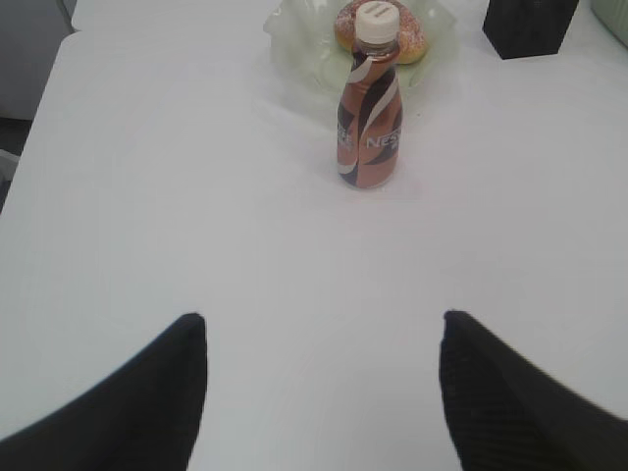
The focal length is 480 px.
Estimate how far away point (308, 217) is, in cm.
44.3
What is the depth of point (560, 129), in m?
0.510
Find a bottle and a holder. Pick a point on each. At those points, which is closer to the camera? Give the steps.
Bottle: pixel (370, 109), depth ≈ 39.4 cm
Holder: pixel (529, 24), depth ≈ 55.6 cm
Compare the depths: 39.4 < 55.6
Closer: bottle
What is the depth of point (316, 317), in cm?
38.0
